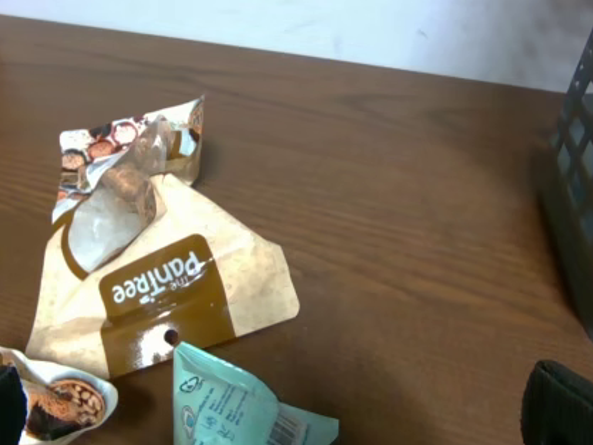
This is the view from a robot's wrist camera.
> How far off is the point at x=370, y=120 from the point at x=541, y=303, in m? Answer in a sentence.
The estimated distance from the point at x=370, y=120 to the point at x=541, y=303 is 0.235 m.
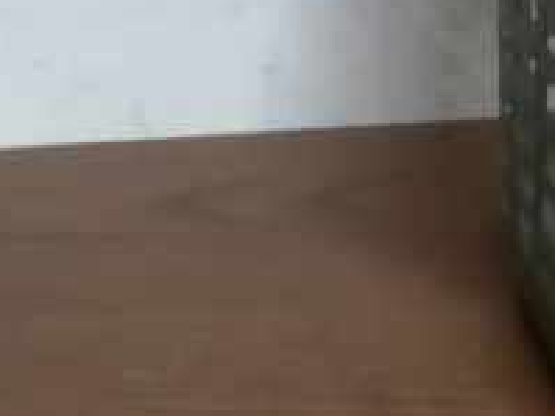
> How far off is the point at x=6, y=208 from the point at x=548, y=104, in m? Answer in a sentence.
The estimated distance from the point at x=6, y=208 to the point at x=548, y=104 is 0.324 m.
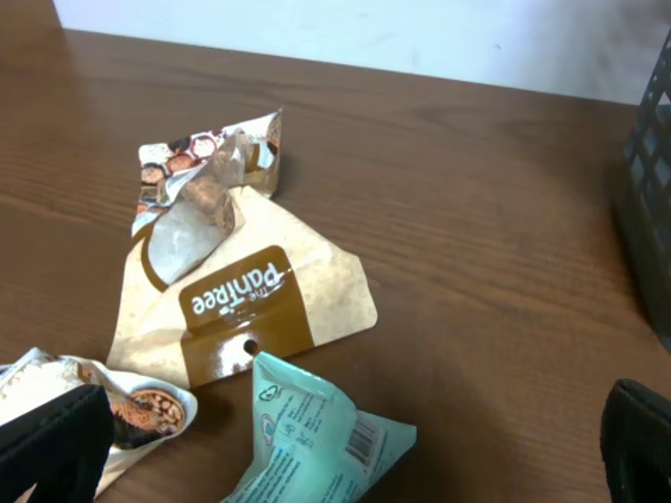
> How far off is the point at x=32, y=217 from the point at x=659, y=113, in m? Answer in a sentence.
The estimated distance from the point at x=32, y=217 to the point at x=659, y=113 is 0.457 m.
